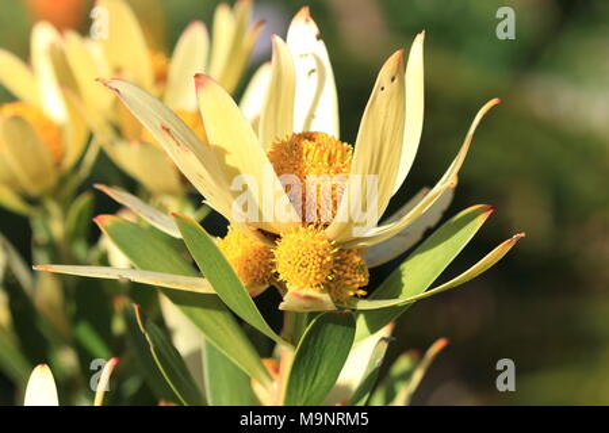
1. Estimate depth: the green leaf @ x=188, y=302. (Unit: m) Number only.
0.292
2. The pointed green leaf @ x=136, y=276 — depth? (Unit: m) Number only.
0.269
3. How far does the camera sit from pixel x=19, y=186? (Unit: m) Number only.
0.383
4. How far apart are pixel x=340, y=344 and pixel x=311, y=210 in real space, point to point? (Unit: m) Number only.
0.031
5. Need to know the nearer one: pixel x=61, y=145 or pixel x=340, y=344.
pixel x=340, y=344
6. At what distance from the camera does the yellow flower cone @ x=306, y=152 appear? (Unit: m) Number only.
0.283
